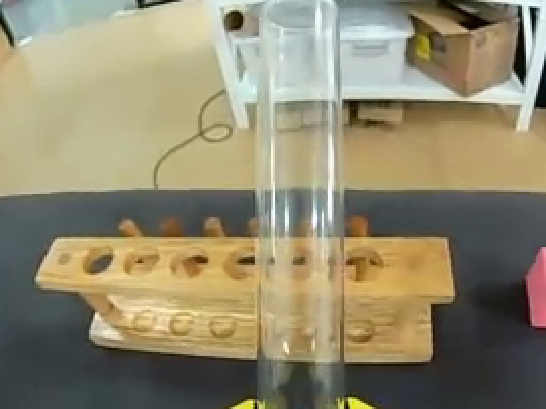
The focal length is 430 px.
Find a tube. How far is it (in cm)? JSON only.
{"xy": [296, 120], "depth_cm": 10.3}
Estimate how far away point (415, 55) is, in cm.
147.7
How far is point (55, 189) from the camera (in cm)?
167.1
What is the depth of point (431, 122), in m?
1.60
